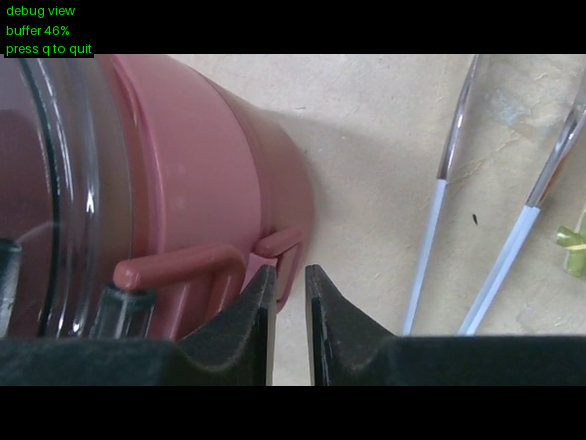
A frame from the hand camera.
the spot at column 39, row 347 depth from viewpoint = 3 cm.
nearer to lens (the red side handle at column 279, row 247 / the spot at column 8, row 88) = The spot at column 8, row 88.
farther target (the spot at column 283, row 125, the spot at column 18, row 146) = The spot at column 283, row 125.
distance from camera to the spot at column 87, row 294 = 11 cm.
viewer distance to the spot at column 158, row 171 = 12 cm.
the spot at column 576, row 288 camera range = 22 cm.
